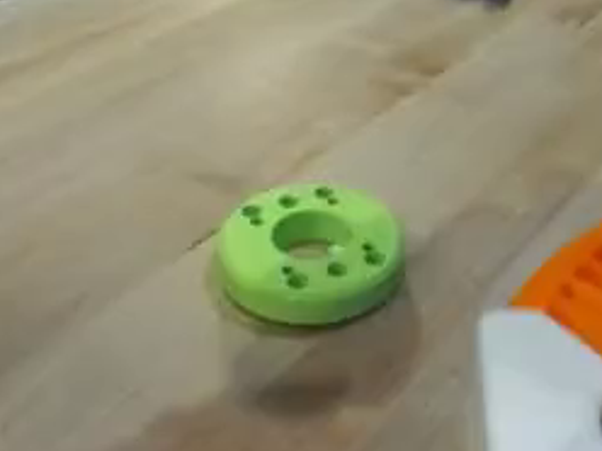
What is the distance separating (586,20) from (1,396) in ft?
1.648

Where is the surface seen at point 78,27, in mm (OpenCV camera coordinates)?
(-153, -140, 652)

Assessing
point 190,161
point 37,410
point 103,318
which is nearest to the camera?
point 37,410

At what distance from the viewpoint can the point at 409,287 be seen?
1.396 feet

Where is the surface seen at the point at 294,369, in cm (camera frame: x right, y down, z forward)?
(-0.2, 6.2, 38.7)

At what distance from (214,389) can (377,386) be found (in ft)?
0.222

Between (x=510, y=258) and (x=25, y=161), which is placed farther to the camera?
(x=25, y=161)

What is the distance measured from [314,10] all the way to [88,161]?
0.241m

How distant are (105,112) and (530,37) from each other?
30.8 cm

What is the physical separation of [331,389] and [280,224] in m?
0.094

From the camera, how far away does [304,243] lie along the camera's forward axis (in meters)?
0.445

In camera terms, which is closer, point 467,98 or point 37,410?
point 37,410

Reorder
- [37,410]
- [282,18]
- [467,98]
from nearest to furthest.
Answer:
[37,410] → [467,98] → [282,18]

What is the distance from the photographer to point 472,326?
1.322 ft

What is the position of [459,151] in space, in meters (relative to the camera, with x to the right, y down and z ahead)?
(0.095, -0.044, 0.520)

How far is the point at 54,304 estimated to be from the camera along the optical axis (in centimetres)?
42.5

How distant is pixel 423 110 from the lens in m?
0.557

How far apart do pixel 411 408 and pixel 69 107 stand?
307mm

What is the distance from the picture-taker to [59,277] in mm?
440

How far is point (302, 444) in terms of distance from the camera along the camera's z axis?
0.355 m

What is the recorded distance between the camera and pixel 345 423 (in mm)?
362

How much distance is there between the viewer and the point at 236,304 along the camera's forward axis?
1.378 ft

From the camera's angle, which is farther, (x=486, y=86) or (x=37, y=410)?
(x=486, y=86)
